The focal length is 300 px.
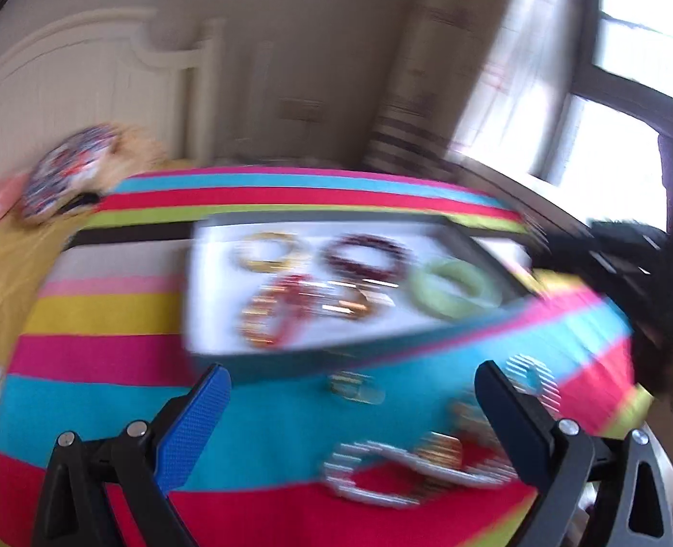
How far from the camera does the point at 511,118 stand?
72.9cm

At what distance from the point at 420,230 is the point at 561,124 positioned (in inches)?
37.04

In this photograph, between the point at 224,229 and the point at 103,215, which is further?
the point at 103,215

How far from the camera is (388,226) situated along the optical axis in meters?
0.338

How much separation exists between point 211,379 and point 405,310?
0.177 m

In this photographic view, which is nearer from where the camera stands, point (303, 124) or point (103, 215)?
point (103, 215)

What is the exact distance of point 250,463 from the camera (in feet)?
0.409

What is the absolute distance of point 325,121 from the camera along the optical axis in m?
1.085

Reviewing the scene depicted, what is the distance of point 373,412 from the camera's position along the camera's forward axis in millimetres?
162

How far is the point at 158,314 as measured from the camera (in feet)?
0.639

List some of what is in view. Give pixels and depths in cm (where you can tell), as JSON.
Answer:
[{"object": "tray", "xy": [306, 353], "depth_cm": 15.9}, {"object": "patterned cushion", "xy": [69, 168]}, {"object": "gold ring", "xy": [354, 387]}, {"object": "striped cloth", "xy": [113, 399], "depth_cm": 13.1}, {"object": "window", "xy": [643, 61]}]

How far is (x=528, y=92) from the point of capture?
2.230ft

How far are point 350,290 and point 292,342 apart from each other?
6.5 cm

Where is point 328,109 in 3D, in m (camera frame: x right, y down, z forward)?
(-0.040, -0.651, 1.055)

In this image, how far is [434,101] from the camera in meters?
0.817

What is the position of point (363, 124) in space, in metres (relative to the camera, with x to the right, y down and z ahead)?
(0.104, -0.624, 1.131)

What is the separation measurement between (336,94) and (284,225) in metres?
0.983

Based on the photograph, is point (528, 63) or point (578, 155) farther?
point (578, 155)
